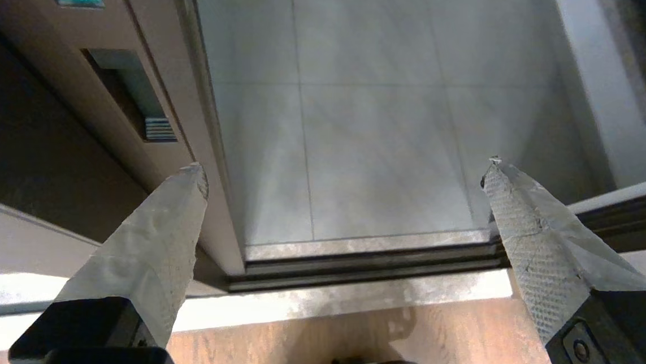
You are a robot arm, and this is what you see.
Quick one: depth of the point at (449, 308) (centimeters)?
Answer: 126.7 centimeters
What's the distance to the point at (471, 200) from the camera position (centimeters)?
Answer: 142.3 centimeters
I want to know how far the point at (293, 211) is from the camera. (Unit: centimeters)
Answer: 130.1 centimeters
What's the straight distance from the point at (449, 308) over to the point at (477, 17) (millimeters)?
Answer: 1223 millimeters
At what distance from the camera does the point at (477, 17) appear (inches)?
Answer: 64.5 inches
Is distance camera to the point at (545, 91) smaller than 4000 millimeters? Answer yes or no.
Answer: yes
